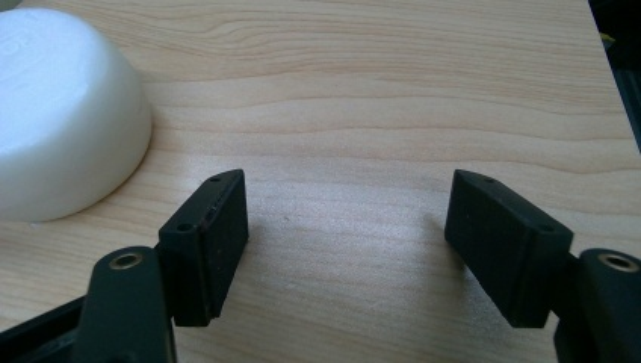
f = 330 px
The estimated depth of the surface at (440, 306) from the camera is 9.7 centimeters.
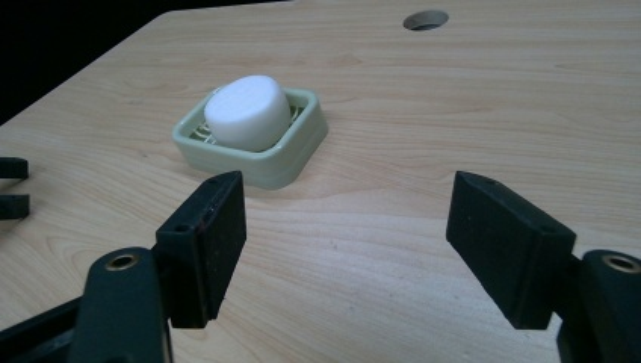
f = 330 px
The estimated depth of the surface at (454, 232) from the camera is 9.7 centimeters.
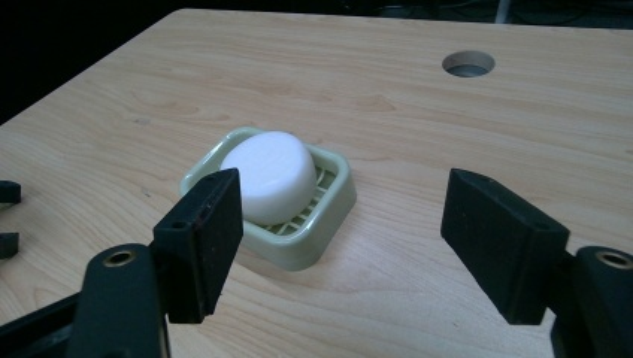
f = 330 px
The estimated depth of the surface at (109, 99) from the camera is 43.9 centimeters.
